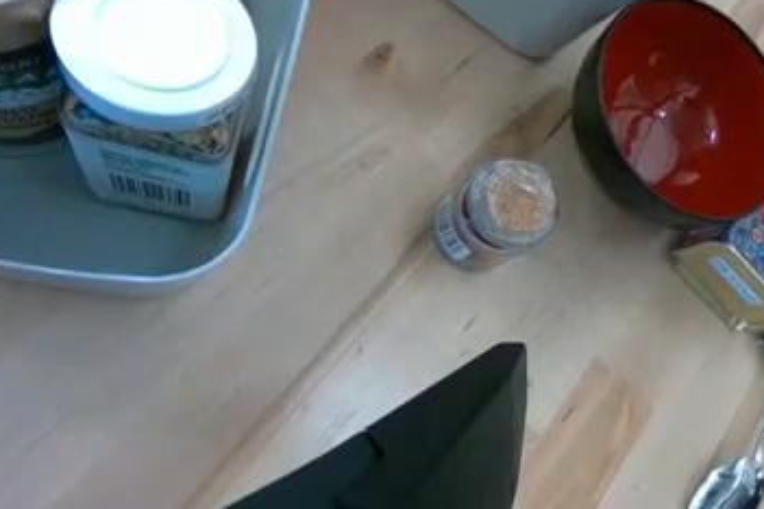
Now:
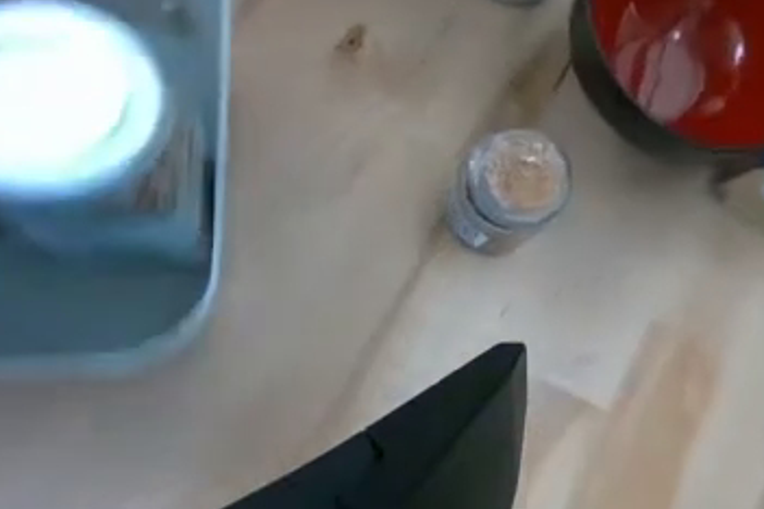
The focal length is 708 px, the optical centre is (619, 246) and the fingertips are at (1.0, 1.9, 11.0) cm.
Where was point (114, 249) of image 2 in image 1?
[145, 186]
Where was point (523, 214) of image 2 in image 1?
[512, 235]
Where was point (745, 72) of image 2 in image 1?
[715, 156]
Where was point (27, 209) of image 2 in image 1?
[96, 129]
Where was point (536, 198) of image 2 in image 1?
[526, 223]
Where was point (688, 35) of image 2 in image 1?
[673, 115]
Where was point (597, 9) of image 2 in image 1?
[605, 74]
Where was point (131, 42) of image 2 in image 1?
[239, 12]
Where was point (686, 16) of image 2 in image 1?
[674, 98]
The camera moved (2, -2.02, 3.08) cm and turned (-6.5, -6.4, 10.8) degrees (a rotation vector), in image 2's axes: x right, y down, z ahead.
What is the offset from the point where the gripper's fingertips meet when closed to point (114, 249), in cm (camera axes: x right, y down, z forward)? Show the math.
Match in image 1: (145, 186)
Lens distortion: small
Corrected for the turn = (145, 186) rotated by (6.5, 6.4, -10.8) degrees = (238, 189)
Shift in x = 238 − 114 = 124 px
Pixels from centre = 238 − 619 = -381 px
Depth = (focal length × move right − pixels from centre × move ahead) ÷ shift = (708 × 2 − (-381) × 3.08) ÷ 124 = (1416 − (-1173.48)) ÷ 124 = 2589.48 ÷ 124 = 20.9 cm
Right of the camera ≈ -15.1 cm
Down from the camera ≈ 0.1 cm
From the fingertips = (right, down, depth) − fingertips = (-15.1, 0.1, 20.9) − (1.0, 1.9, 11.0) = (-16.1, -1.8, 9.9) cm
Between the fingers? no
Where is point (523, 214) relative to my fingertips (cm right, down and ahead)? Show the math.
Match in image 1: (512, 235)
Lens distortion: small
Corrected for the turn = (512, 235) rotated by (6.5, 6.4, -10.8) degrees = (583, 168)
Shift in x = 583 − 523 = 60 px
Pixels from centre = 583 − 619 = -36 px
Depth = (focal length × move right − pixels from centre × move ahead) ÷ shift = (708 × 2 − (-36) × 3.08) ÷ 60 = (1416 − (-110.88)) ÷ 60 = 1526.88 ÷ 60 = 25.4 cm
Right of the camera = (x − centre x) × depth ÷ focal length = (523 − 619) × 25.4 ÷ 708 = -3.4 cm
Down from the camera = (y − centre y) × depth ÷ focal length = (214 − 246) × 25.4 ÷ 708 = -1.1 cm
From the fingertips = (right, down, depth) − fingertips = (-3.4, -1.1, 25.4) − (1.0, 1.9, 11.0) = (-4.4, -3.0, 14.4) cm
Between the fingers? no
